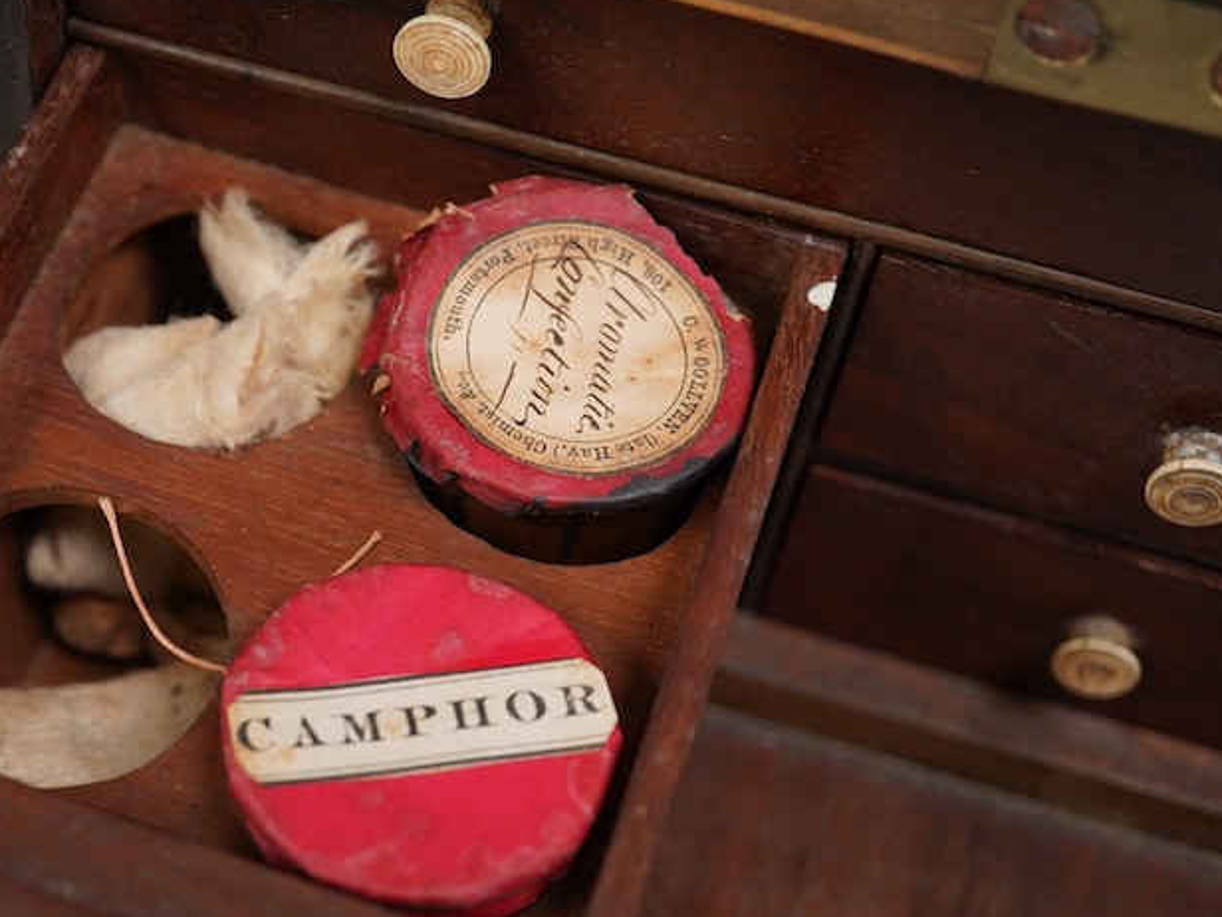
**Report the depth value at the c. woollven label at (576, 348). I need it in cm. Answer in JSON.**
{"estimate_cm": 32.1}

**The white cotton wool wad at (246, 348) — depth? I need it in cm. Answer in JSON.**
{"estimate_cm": 33.3}

**Distance of the paper label on lid at (421, 723) from the lens? I need it in cm. Answer in JSON.**
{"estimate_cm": 30.2}

**Let me know the depth of the red paper disc lid at (419, 739). I need it in cm. Answer in JSON.**
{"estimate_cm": 30.1}

**distance from camera to the point at (792, 701)? I need it in cm. Answer in JSON.**
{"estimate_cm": 39.5}

**Report the depth value at the point at (459, 62). I need it in cm. Answer in JSON.**
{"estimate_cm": 31.7}

**How far is the c. woollven label at (576, 348) away from the red paper disc lid at (419, 739)? I need it in cm. Answer in JSON.**
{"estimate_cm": 5.2}

